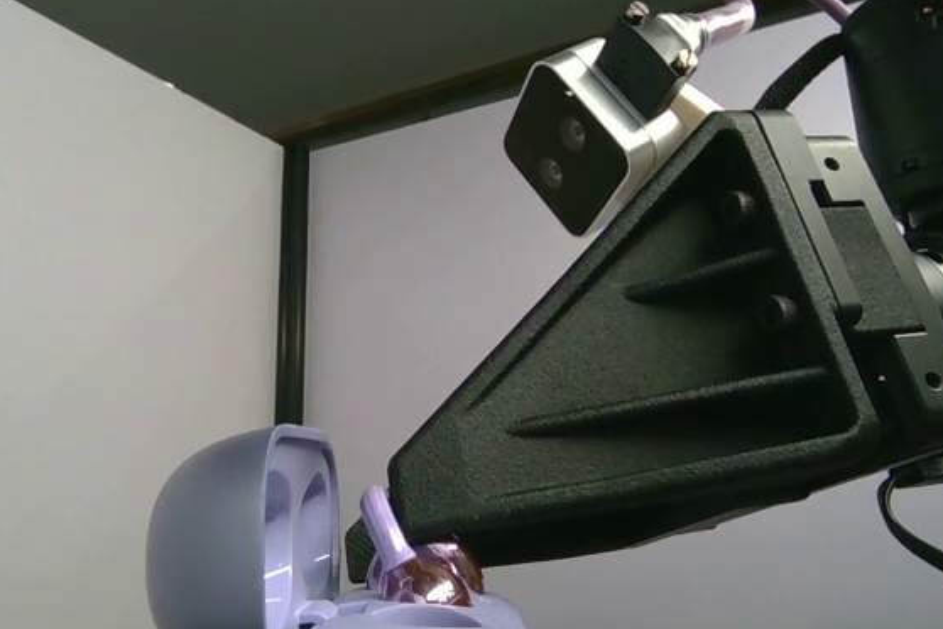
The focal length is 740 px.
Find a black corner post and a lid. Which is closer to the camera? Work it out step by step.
Black corner post: at (296, 153), depth: about 111.3 cm
Lid: at (242, 541), depth: about 9.0 cm
Compare the depths: 9.0 < 111.3
Closer: lid
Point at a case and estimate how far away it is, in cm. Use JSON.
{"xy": [257, 621], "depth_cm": 9.0}
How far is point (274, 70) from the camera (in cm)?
267.5
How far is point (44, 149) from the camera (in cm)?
76.3
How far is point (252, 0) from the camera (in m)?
2.28
